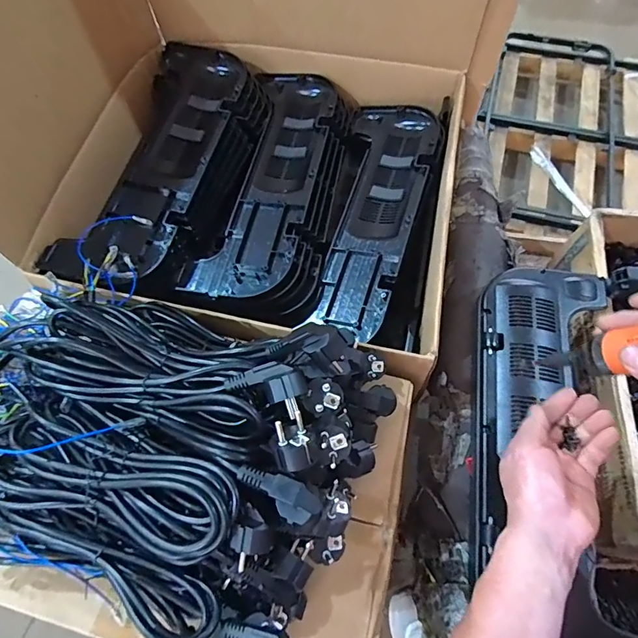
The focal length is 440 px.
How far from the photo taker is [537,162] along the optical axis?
5.778ft

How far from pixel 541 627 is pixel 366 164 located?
0.669m

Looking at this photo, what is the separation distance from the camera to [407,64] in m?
0.767

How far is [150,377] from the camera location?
0.415 metres

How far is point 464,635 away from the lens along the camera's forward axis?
36.5 centimetres

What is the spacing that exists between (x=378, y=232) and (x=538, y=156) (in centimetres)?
142.8

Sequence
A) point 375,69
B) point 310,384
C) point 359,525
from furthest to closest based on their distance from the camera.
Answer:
point 375,69 > point 359,525 > point 310,384

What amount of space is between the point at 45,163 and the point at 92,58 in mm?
196

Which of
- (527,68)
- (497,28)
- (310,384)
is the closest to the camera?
(310,384)

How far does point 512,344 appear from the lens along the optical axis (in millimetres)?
572

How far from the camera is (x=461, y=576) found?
0.512 meters

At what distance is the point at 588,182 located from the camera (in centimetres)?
167.9

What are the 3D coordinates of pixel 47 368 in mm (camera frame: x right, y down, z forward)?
(-263, 48, 429)

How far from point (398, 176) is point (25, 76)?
1.777ft

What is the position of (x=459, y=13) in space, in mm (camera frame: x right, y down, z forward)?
(216, -468, 679)

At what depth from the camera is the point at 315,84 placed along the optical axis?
807 millimetres

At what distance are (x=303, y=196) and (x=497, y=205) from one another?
1.102ft

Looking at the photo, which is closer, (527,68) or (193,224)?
(193,224)

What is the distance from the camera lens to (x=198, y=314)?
566 mm

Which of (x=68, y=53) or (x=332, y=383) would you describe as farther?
(x=68, y=53)

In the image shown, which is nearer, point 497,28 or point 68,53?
point 68,53

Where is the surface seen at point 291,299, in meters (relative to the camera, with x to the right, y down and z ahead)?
(-0.040, -0.027, 0.634)

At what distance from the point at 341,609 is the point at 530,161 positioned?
1.887 m
